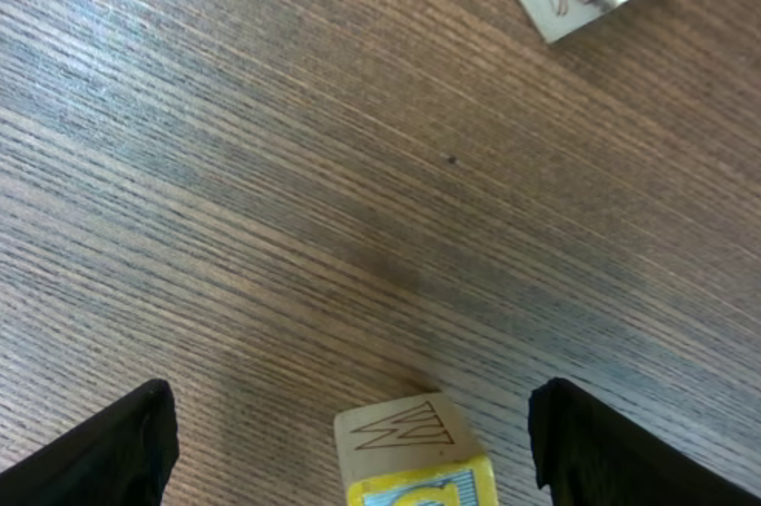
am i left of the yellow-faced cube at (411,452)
yes
